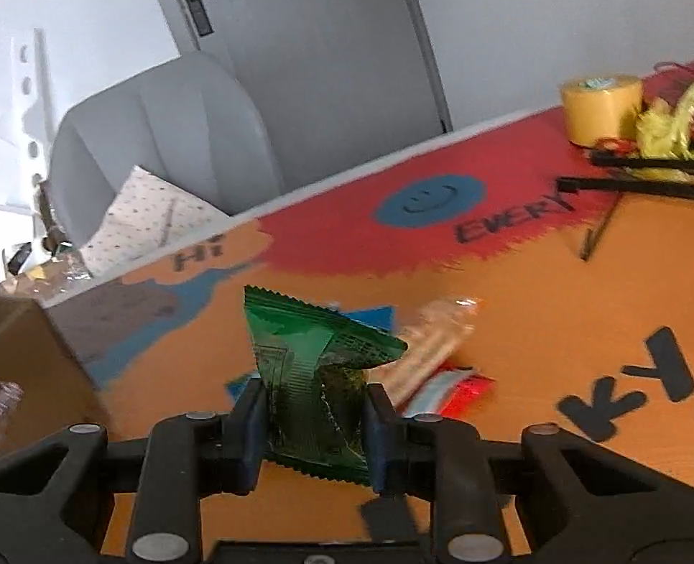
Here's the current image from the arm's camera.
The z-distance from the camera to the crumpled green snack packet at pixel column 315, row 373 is 5.2 in.
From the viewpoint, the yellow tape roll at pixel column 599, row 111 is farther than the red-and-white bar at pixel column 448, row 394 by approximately 7.0 in.
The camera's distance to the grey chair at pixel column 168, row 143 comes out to 41.9 in.
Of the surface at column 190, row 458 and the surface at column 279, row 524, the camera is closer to the surface at column 190, row 458.
